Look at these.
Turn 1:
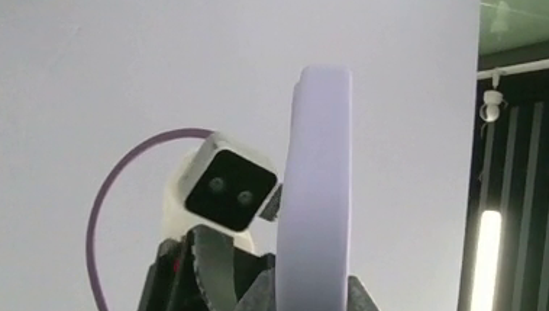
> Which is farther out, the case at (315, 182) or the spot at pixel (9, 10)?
The spot at pixel (9, 10)
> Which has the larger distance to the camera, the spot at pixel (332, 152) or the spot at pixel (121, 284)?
The spot at pixel (121, 284)
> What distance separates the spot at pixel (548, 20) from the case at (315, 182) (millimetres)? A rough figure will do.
2283 millimetres
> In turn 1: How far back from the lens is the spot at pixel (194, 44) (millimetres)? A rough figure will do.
877 millimetres
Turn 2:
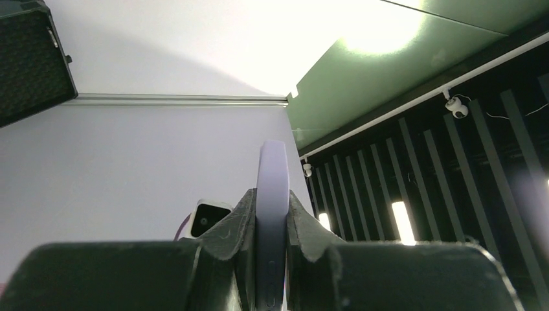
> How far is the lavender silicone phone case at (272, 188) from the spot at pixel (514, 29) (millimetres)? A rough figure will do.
2119 millimetres
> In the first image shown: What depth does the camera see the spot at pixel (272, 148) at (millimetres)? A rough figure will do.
907 millimetres
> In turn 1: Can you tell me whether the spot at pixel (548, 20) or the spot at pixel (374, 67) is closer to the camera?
The spot at pixel (374, 67)
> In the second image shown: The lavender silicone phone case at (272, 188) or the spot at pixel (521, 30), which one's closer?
The lavender silicone phone case at (272, 188)
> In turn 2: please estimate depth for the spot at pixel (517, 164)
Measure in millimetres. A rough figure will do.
1555 millimetres
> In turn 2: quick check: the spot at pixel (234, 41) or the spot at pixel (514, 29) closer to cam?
The spot at pixel (234, 41)
